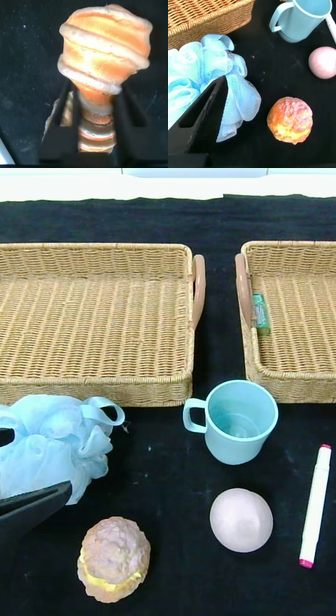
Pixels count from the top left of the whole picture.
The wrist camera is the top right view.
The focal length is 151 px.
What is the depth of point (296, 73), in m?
0.31
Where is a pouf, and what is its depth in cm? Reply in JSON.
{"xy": [185, 88], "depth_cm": 14.7}
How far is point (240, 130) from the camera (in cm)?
24.9
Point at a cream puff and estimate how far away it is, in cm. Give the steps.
Pixel: (290, 119)
Edge pixels: (284, 142), (295, 97)
Apparent span = √((295 - 284)² + (142 - 97)²) = 46 px
Physical span ≈ 7.4 cm
Distance from the camera = focal length × physical span / apparent span = 151 × 7.4 / 46 = 24.3 cm
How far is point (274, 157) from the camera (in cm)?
25.1
